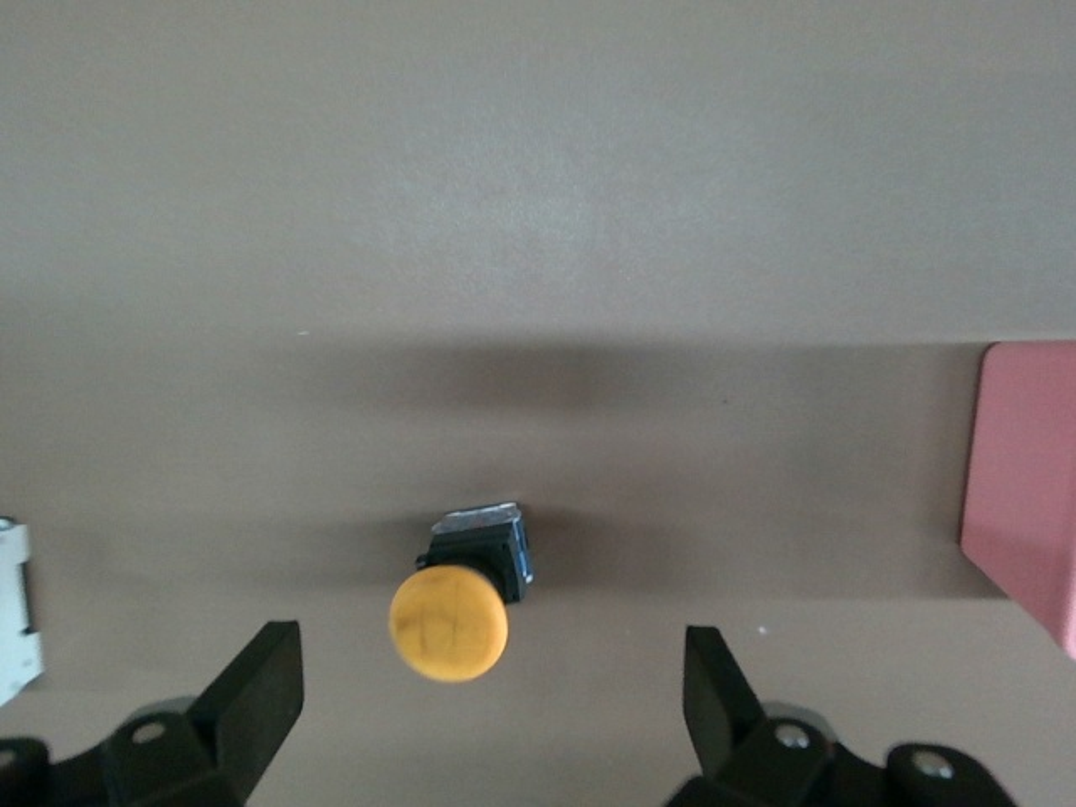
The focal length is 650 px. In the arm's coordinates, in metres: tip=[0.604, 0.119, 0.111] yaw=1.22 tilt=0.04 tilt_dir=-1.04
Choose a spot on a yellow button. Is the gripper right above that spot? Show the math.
Yellow button: at (446, 612)
Spot straight below the gripper: (519, 516)
Gap right in the picture ~ -0.020 m
Gap up in the picture ~ -0.012 m
Picture right, in the arm's axes = (cos(yaw), sin(yaw)) = (cos(1.22), sin(1.22)) = (0.344, 0.939)
Picture up, in the arm's axes = (-sin(yaw), cos(yaw)) = (-0.939, 0.344)
Move = gap right * picture right + gap up * picture up = -0.020 * (0.344, 0.939) + (-0.012) * (-0.939, 0.344) = (0.004, -0.023) m
New position = tip + move = (0.604, 0.119) + (0.004, -0.023) = (0.608, 0.096) m
Length of the move = sqrt(0.004**2 + (-0.023)**2) = 0.023 m
Lined up (within 0.02 m)? 0.023 >= 0.02, so no
